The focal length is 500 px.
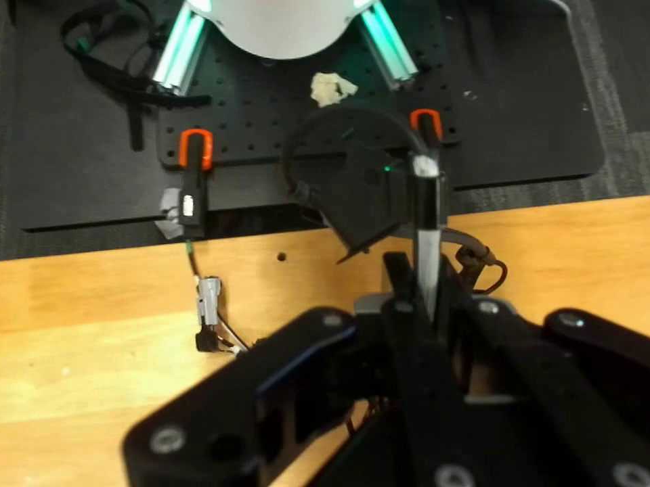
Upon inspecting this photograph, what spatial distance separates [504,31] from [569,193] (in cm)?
98.3

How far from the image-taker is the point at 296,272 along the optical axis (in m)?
0.473

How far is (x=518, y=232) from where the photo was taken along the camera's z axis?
0.494m

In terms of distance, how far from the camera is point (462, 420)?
0.080 m

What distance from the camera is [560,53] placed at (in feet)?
1.846

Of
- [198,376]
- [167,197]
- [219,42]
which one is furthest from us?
[219,42]

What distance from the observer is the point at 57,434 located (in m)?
0.426

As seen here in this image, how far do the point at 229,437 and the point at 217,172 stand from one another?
44.6cm

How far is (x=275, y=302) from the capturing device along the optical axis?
18.25 inches

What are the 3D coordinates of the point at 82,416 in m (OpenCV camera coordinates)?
(-0.209, 0.149, 0.431)

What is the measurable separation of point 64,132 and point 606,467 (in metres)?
0.571

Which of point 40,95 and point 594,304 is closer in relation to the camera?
point 594,304

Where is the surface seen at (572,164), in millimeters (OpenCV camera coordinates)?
(261, -84, 521)

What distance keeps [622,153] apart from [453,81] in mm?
1185

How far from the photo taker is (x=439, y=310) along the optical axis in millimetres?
148

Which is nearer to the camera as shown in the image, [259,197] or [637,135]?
[259,197]

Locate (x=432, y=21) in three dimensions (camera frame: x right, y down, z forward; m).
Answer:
(0.124, -0.256, 0.570)

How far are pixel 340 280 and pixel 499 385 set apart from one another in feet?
1.204

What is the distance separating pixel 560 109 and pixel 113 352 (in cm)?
51.7

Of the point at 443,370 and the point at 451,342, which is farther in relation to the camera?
the point at 451,342

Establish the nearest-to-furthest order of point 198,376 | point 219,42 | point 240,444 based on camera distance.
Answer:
point 240,444, point 198,376, point 219,42

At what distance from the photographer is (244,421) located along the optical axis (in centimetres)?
8.9

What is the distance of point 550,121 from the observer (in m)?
0.536
